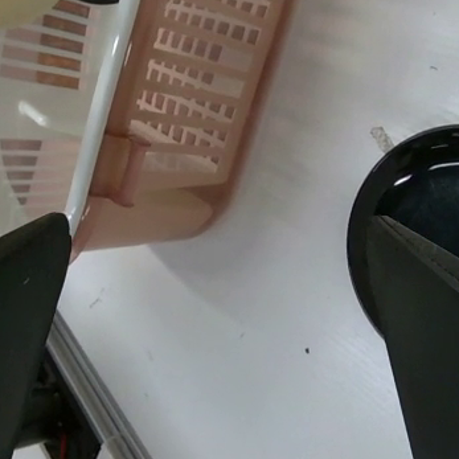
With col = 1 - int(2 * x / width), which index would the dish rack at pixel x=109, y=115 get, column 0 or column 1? column 1
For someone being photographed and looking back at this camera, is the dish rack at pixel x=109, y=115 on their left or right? right
